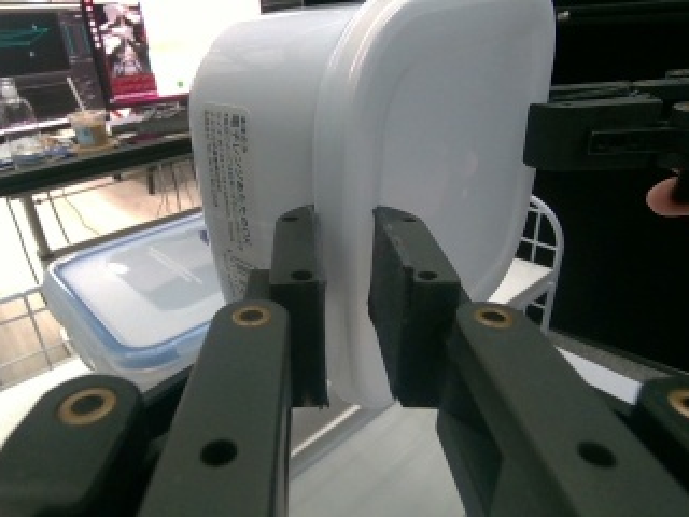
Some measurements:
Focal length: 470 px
### How far from the camera would you say point (78, 85) is? Answer in centimetres.
Approximately 140.7 cm.

### How far does the camera sit from point (496, 468)? Answer in centimetres.
Approximately 6.5 cm.

### What depth would a depth sensor at the camera report for point (78, 171)? Answer in centimetres.
Approximately 94.8 cm.

### depth from camera for point (50, 117)
Answer in centimetres.
Approximately 137.0 cm.

### Work out whether point (313, 347) or point (237, 367) is the more distant one.
Point (313, 347).

